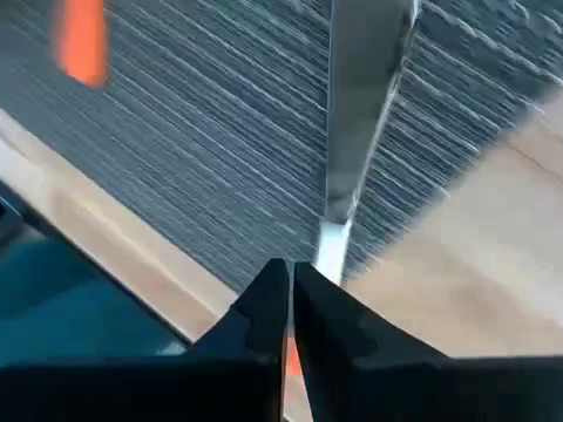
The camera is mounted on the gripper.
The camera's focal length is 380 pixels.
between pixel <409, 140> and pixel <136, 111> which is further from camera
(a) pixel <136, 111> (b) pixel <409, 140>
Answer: (a) pixel <136, 111>
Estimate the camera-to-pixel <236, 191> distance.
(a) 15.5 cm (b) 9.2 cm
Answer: (a) 15.5 cm
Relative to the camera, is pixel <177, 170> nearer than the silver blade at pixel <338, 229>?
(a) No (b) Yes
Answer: (a) No
